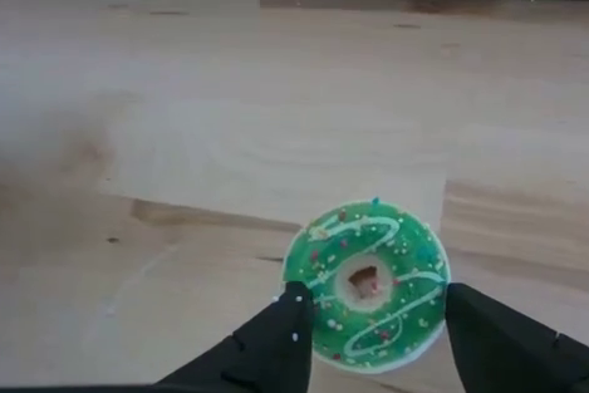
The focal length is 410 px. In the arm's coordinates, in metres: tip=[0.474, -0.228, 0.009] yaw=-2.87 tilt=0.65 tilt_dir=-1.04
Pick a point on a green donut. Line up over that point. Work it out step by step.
Green donut: pixel (367, 255)
Spot straight below the gripper: (380, 298)
Error right in the image ≈ -0.002 m
Error up in the image ≈ 0.011 m
Image right, in the arm's axes = (cos(yaw), sin(yaw)) = (cos(-2.87), sin(-2.87)) = (-0.963, -0.268)
Image up, in the arm's axes = (-sin(yaw), cos(yaw)) = (0.268, -0.963)
Move = error right × image right + error up × image up = -0.002 × (-0.963, -0.268) + 0.011 × (0.268, -0.963) = (0.005, -0.010) m
Target = tip + move = (0.474, -0.228) + (0.005, -0.010) = (0.479, -0.238) m
Length of the move = √(0.005² + (-0.010)²) = 0.011 m
Lined up to begin with (within 0.02 m)? 0.011 < 0.02, so yes
